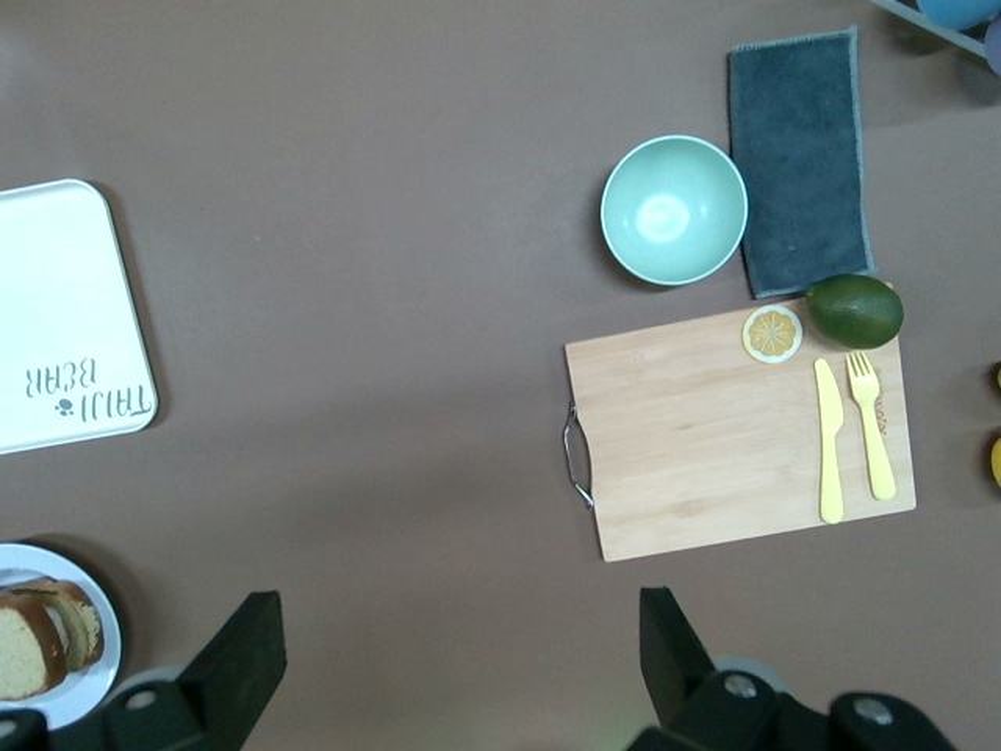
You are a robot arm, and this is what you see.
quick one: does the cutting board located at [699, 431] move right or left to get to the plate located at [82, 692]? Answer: left
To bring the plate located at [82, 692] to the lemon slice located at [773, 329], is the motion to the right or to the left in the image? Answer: right
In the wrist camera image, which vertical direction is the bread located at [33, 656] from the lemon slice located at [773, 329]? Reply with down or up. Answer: down
